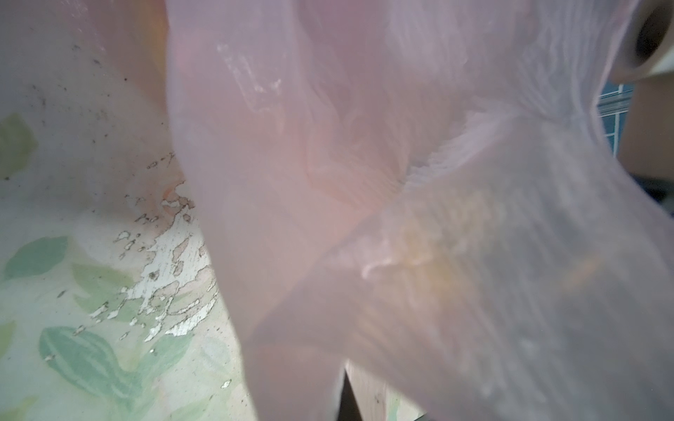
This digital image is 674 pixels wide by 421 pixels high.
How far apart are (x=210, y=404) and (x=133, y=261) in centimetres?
11.9

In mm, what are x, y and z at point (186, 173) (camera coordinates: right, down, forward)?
(-102, -39, 170)

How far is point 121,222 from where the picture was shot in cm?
14.9

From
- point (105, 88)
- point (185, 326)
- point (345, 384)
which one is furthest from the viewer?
point (185, 326)

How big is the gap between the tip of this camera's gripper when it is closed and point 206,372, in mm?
140

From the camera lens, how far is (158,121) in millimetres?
159

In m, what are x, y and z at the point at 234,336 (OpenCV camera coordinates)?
(-0.078, 0.083, 0.197)

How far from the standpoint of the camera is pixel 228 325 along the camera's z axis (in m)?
0.194

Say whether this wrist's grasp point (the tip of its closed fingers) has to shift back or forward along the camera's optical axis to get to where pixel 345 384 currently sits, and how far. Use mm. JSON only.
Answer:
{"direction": "back", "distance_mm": 18}

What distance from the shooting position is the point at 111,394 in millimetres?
148

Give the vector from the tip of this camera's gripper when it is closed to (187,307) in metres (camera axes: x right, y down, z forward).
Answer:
(-0.102, 0.002, 0.080)

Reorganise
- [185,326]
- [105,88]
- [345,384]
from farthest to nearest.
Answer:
[185,326], [105,88], [345,384]

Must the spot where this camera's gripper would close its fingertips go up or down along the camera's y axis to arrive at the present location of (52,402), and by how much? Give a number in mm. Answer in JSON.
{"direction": "down", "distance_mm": 39}

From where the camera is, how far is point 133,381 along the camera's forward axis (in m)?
0.155

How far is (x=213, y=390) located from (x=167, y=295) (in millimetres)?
82

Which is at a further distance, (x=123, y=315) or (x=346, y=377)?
(x=123, y=315)

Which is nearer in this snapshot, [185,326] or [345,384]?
[345,384]

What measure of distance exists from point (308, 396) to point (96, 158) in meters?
0.182

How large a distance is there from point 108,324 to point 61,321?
0.021m

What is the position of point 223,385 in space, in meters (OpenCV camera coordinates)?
(-0.085, 0.118, 0.193)

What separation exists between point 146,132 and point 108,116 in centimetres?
1.9

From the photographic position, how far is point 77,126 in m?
0.135

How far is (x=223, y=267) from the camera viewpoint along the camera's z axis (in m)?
0.187

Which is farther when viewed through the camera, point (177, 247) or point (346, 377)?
point (177, 247)

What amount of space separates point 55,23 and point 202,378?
22.5 cm

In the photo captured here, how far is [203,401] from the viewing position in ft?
0.600

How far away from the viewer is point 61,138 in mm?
131
